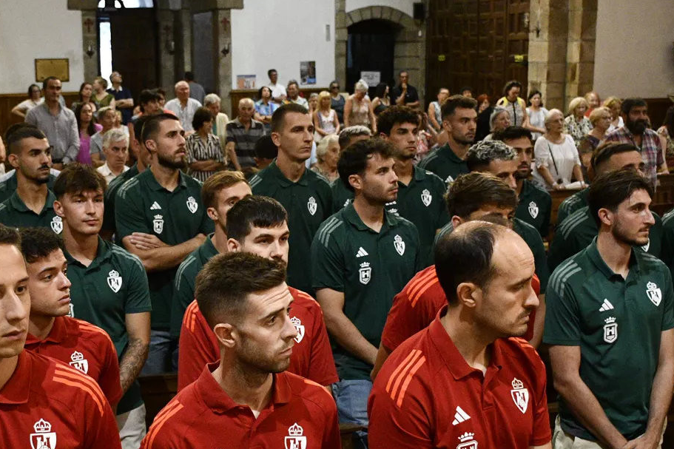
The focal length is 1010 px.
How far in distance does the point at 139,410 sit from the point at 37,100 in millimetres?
10734

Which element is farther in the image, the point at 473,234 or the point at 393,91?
the point at 393,91

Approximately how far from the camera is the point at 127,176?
254 inches

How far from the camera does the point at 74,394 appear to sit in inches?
93.0

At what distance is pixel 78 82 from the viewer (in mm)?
18619

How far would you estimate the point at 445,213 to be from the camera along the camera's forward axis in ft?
19.6

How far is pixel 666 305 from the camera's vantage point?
3867mm

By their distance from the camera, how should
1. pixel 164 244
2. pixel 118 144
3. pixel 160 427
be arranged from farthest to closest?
pixel 118 144
pixel 164 244
pixel 160 427

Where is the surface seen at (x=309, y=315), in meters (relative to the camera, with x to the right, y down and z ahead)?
(-0.09, 0.30, 3.35)

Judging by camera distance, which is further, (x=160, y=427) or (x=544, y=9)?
(x=544, y=9)

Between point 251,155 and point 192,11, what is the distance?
11.0 metres

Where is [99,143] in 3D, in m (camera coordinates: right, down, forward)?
(-2.37, -0.81, 10.04)

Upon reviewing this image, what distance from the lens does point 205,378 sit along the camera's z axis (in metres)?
2.52

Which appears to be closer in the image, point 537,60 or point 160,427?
point 160,427

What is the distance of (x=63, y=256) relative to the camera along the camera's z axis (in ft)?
10.8

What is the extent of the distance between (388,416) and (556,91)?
1319cm

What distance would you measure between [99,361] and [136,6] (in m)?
20.2

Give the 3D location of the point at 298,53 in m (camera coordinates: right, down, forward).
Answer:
(-0.77, -3.36, 20.10)

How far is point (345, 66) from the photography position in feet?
67.5

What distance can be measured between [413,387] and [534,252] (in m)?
2.31

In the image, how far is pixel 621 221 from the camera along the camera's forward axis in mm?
3810

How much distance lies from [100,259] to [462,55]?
1719 cm

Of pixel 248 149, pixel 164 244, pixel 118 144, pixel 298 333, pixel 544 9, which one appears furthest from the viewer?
pixel 544 9
